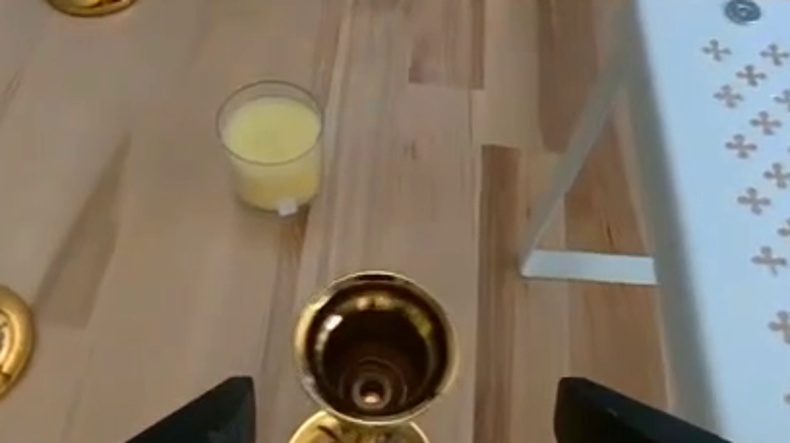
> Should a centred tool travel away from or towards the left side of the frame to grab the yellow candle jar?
towards
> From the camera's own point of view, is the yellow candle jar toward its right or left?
left
